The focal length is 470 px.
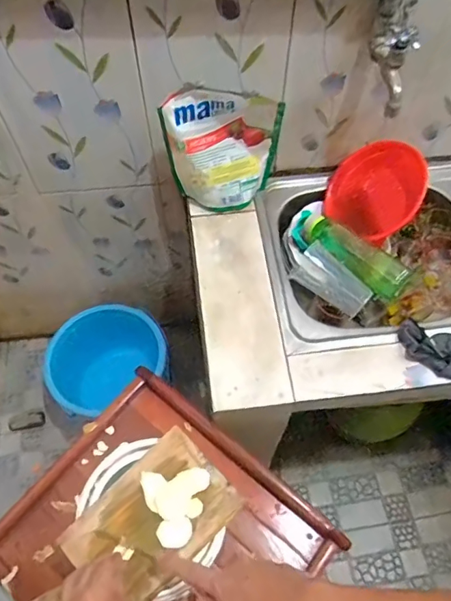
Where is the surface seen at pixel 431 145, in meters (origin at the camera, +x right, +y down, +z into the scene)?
(0.439, -0.330, 1.008)

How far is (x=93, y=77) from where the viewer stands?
0.77 m

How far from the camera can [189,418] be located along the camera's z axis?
2.692 feet

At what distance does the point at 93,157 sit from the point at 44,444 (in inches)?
36.28

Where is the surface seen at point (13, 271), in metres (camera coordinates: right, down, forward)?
(-0.544, -0.074, 1.211)

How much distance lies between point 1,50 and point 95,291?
0.71 meters

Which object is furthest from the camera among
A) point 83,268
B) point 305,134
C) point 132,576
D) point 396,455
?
point 396,455

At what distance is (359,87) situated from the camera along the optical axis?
83.0 centimetres

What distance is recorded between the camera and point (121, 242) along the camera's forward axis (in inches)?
45.47

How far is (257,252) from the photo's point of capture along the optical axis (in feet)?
2.93

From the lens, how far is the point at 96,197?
999 mm

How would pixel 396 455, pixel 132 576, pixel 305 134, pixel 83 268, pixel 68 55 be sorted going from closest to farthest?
pixel 132 576 < pixel 68 55 < pixel 305 134 < pixel 83 268 < pixel 396 455

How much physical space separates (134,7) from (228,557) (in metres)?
0.84

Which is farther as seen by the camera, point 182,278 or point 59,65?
point 182,278

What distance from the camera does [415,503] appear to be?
4.383 feet

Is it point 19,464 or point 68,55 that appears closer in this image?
point 68,55

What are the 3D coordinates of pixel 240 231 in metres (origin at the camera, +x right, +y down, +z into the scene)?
(0.028, -0.132, 0.909)

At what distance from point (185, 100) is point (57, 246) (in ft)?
1.72

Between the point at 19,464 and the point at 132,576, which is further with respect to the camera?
the point at 19,464

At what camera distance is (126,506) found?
0.56 meters

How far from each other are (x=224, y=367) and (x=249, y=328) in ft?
0.28

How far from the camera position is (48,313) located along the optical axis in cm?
141.1

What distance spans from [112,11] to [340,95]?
40.8 centimetres
